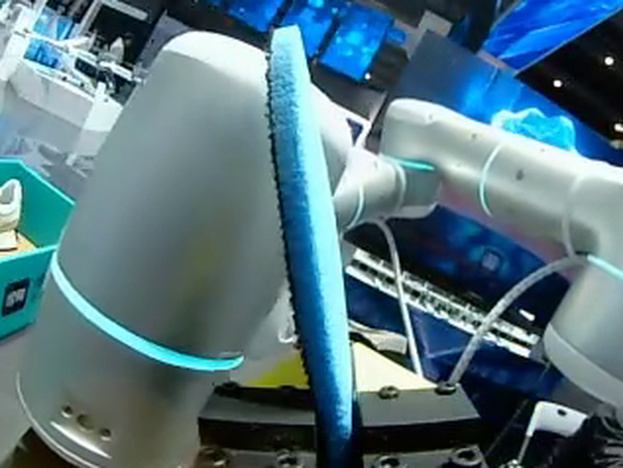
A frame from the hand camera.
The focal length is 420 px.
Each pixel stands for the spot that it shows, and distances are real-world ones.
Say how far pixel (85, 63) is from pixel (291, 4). That's roughly 11.6 ft.
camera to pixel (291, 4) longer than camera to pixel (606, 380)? yes
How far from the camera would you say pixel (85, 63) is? Close to 15.3 ft.
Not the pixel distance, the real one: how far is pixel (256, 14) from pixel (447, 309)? Estimated: 19.5 ft.
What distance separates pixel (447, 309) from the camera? Somewhere near 7.7 ft.
